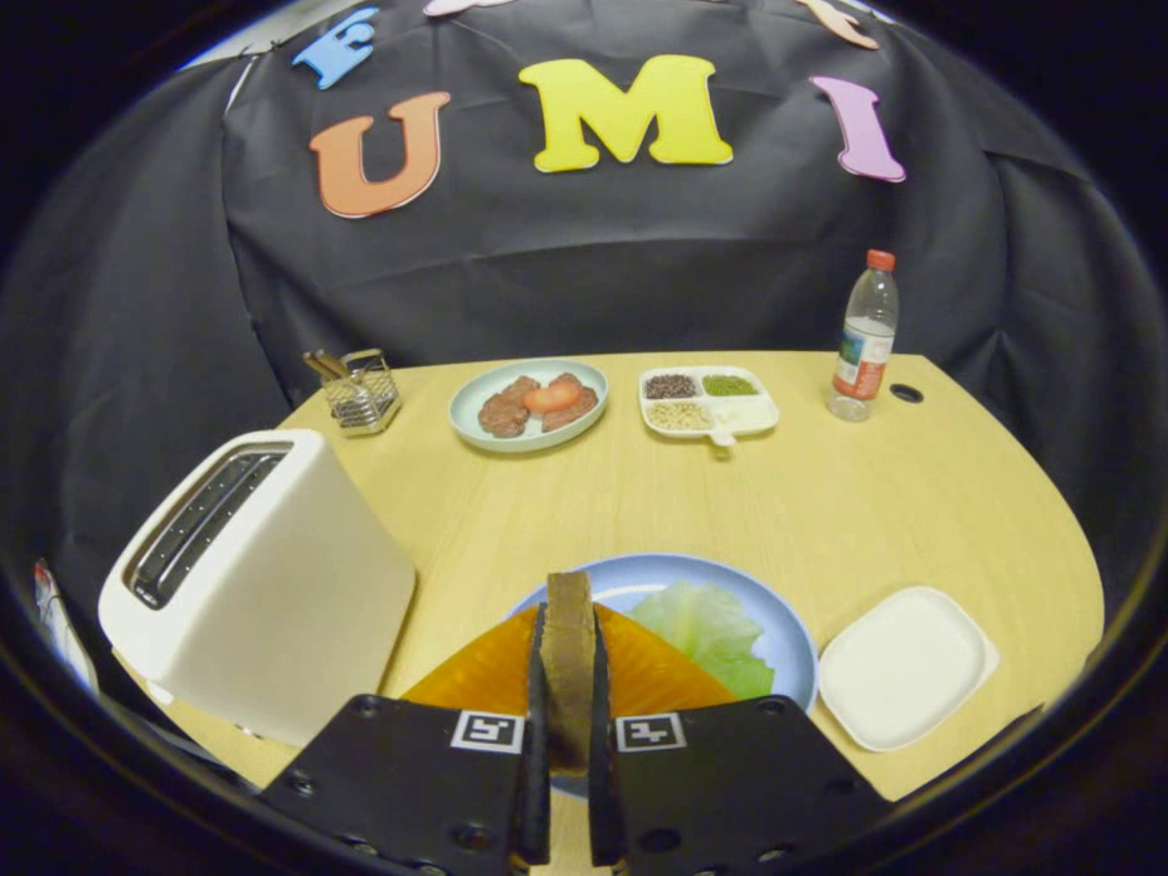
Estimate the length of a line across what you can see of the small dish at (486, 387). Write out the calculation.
Real size ≈ 19.8 cm
Opposite edges: (451, 418), (606, 392)
Size in the image = √((606 - 451)² + (418 - 392)²) = 157 px
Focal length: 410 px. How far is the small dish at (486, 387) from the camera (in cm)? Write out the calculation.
Distance from the camera = focal length · real size / size in the image = 410 · 19.8 / 157 = 51.7 cm
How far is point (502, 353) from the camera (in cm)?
78.4
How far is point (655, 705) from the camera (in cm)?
7.2
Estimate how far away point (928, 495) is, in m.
0.300
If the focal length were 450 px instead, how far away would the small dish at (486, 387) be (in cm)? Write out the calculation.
Distance from the camera = focal length · real size / size in the image = 450 · 19.8 / 157 = 56.8 cm
